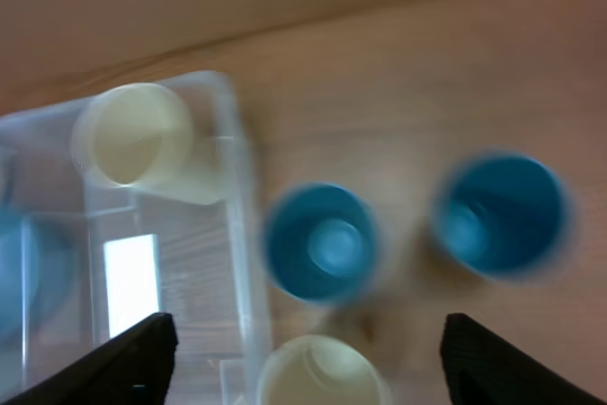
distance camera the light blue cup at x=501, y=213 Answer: About 13.9 inches.
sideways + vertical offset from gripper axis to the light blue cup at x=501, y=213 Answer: You'd move 7.5 inches right and 3.4 inches down.
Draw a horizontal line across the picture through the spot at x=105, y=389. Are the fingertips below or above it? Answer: In the picture, the fingertips are above the spot at x=105, y=389.
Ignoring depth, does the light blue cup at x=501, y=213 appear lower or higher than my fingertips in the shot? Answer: The light blue cup at x=501, y=213 is higher in the shot.
